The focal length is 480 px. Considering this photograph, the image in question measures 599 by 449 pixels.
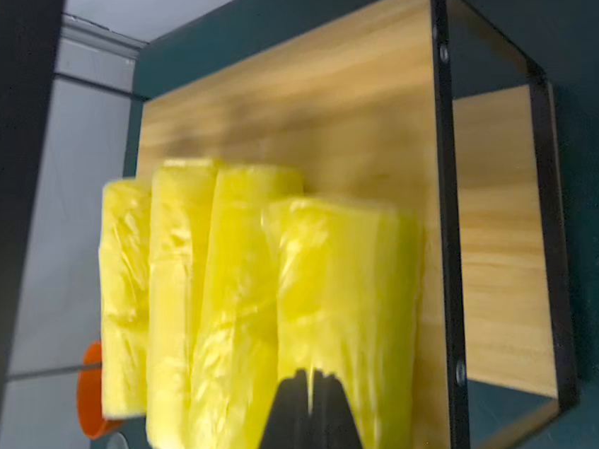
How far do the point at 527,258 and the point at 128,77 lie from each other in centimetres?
74.1

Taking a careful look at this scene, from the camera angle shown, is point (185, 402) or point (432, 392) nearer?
point (432, 392)

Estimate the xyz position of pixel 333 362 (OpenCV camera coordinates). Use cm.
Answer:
(1.3, 4.5, 18.6)

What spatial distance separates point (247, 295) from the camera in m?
0.225

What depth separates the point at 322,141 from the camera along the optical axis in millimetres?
258

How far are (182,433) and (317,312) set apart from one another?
0.111m

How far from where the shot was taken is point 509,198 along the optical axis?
35.0 cm

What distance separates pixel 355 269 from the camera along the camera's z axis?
187mm

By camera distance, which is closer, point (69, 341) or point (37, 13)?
point (37, 13)

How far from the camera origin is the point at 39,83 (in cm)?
9.5

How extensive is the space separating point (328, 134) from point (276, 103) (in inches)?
1.99

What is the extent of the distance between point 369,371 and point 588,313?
211 millimetres

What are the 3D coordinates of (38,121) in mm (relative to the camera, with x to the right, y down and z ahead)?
(-53, -20, 94)

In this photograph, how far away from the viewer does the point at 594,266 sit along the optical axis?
321 mm

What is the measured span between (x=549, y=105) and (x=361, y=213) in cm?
22.7

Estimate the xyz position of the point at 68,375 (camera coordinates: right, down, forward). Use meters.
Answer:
(-0.381, 0.225, 0.832)

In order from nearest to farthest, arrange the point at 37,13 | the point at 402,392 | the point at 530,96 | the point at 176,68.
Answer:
the point at 37,13
the point at 402,392
the point at 530,96
the point at 176,68

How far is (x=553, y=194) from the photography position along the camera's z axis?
0.329 meters

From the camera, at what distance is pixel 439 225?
8.15 inches

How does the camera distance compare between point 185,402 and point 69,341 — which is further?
point 69,341

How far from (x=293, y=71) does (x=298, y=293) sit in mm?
140

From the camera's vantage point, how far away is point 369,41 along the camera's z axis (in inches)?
9.36

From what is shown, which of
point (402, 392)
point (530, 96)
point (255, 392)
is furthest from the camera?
point (530, 96)
